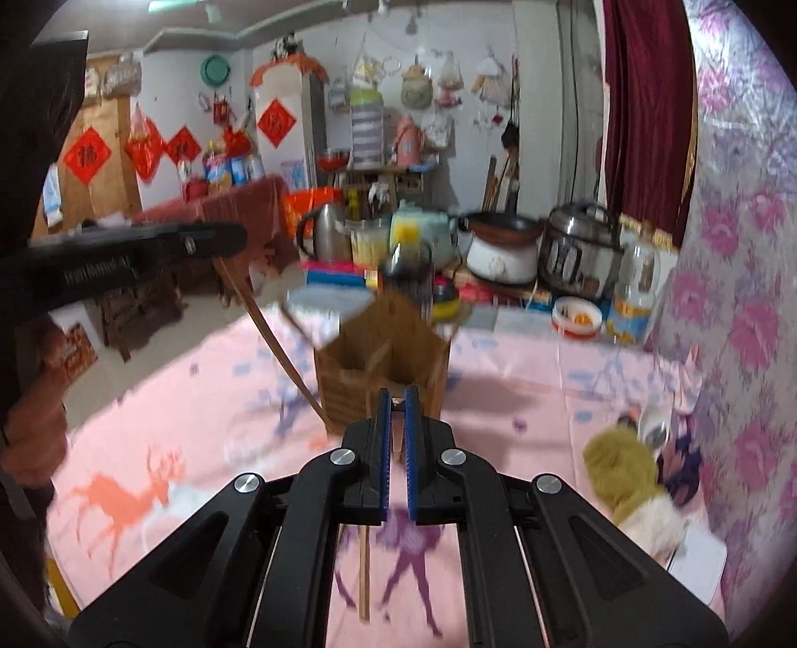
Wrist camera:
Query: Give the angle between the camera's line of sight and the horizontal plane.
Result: About 29°.
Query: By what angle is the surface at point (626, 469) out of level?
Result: About 9°.
